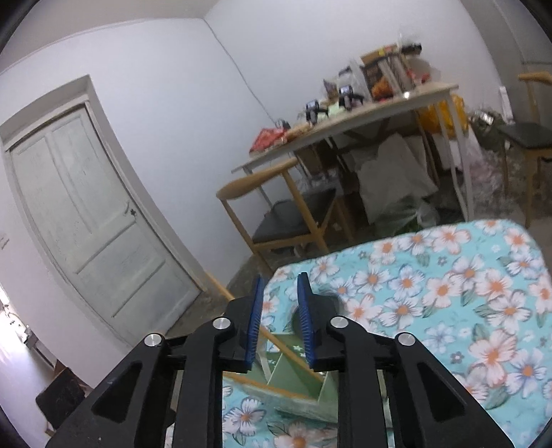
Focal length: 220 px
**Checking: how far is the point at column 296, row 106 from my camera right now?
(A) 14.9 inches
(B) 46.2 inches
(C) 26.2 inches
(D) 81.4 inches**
D

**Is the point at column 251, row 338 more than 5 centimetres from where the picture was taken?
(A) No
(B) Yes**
B

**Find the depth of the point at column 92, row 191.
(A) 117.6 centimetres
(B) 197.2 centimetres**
A

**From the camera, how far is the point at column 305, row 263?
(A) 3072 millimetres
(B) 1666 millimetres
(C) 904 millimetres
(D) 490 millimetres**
D

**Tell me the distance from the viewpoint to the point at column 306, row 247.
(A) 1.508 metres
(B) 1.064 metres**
A

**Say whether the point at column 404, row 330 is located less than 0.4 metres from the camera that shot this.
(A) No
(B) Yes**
B

